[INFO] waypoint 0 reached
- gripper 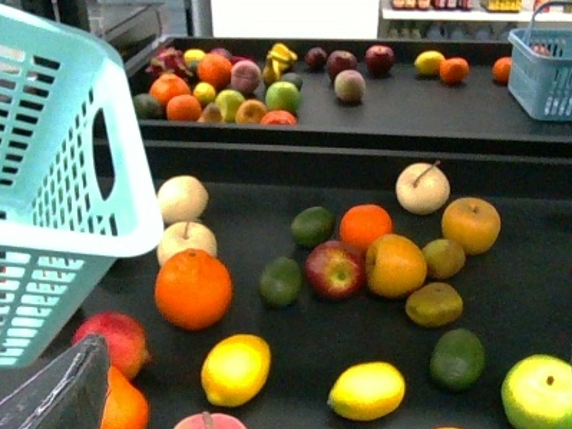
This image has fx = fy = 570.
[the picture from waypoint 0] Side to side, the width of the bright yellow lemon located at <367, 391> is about 8.3 centimetres.
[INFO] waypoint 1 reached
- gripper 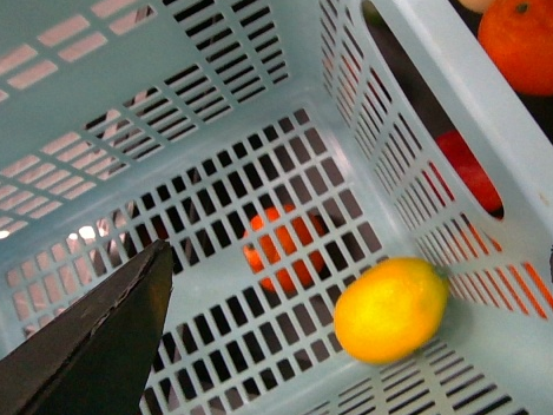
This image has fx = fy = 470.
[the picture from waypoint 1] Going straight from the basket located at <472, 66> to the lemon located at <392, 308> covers 17.4 centimetres.
